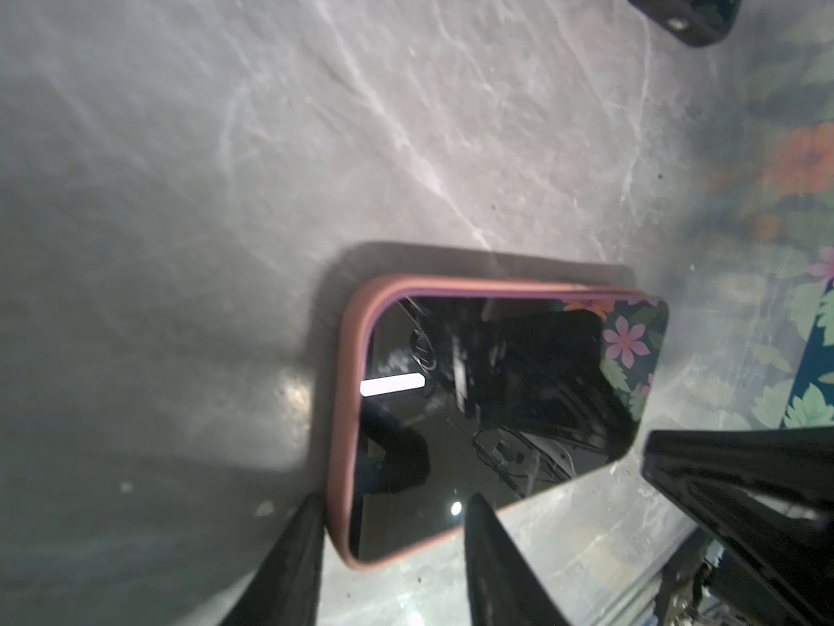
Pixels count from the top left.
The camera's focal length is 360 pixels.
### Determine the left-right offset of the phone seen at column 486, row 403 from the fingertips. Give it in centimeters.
right by 2.9 centimeters

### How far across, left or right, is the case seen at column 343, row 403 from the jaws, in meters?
left by 0.012 meters

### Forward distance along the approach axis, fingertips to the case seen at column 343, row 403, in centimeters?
around 0.8 centimeters

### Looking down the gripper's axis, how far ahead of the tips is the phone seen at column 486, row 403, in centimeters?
around 2.4 centimeters

